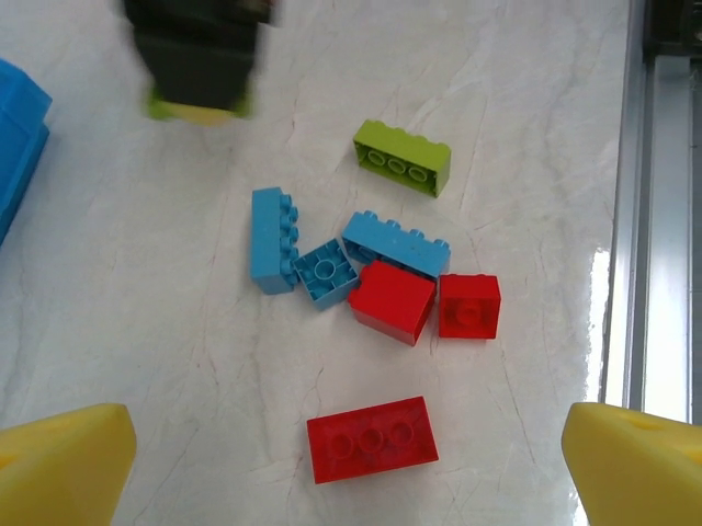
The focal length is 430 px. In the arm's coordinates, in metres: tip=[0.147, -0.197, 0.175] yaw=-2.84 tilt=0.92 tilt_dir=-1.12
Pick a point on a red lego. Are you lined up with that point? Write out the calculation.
Red lego: at (386, 437)
Where the gripper would land, going straight down: (397, 452)
Offset right in the image: about -0.005 m
Offset up in the image: about 0.007 m
Image right, in the arm's axes = (cos(yaw), sin(yaw)) = (cos(-2.84), sin(-2.84)) = (-0.955, -0.297)
Image up, in the arm's axes = (-sin(yaw), cos(yaw)) = (0.297, -0.955)
Move = offset right * image right + offset up * image up = -0.005 * (-0.955, -0.297) + 0.007 * (0.297, -0.955) = (0.007, -0.005) m
New position = tip + move = (0.147, -0.197) + (0.007, -0.005) = (0.154, -0.202) m
Distance to move = sqrt(0.007^2 + (-0.005)^2) = 0.009 m
Lined up (within 0.02 m)? 0.009 < 0.02, so yes
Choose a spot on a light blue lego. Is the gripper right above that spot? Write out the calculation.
Light blue lego: at (371, 240)
Where the gripper would land, going straight down: (397, 452)
Offset right in the image: about -0.008 m
Offset up in the image: about 0.116 m
Image right, in the arm's axes = (cos(yaw), sin(yaw)) = (cos(-2.84), sin(-2.84)) = (-0.955, -0.297)
Image up, in the arm's axes = (-sin(yaw), cos(yaw)) = (0.297, -0.955)
Move = offset right * image right + offset up * image up = -0.008 * (-0.955, -0.297) + 0.116 * (0.297, -0.955) = (0.042, -0.108) m
New position = tip + move = (0.147, -0.197) + (0.042, -0.108) = (0.189, -0.305) m
Distance to move = sqrt(0.042^2 + (-0.108)^2) = 0.116 m
Lined up (within 0.02 m)? 0.116 >= 0.02, so no
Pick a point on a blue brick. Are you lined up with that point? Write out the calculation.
Blue brick: at (327, 274)
Where the gripper would land, going straight down: (397, 452)
Offset right in the image: about -0.038 m
Offset up in the image: about 0.105 m
Image right, in the arm's axes = (cos(yaw), sin(yaw)) = (cos(-2.84), sin(-2.84)) = (-0.955, -0.297)
Image up, in the arm's axes = (-sin(yaw), cos(yaw)) = (0.297, -0.955)
Move = offset right * image right + offset up * image up = -0.038 * (-0.955, -0.297) + 0.105 * (0.297, -0.955) = (0.067, -0.089) m
New position = tip + move = (0.147, -0.197) + (0.067, -0.089) = (0.214, -0.286) m
Distance to move = sqrt(0.067^2 + (-0.089)^2) = 0.111 m
Lined up (within 0.02 m)? 0.111 >= 0.02, so no
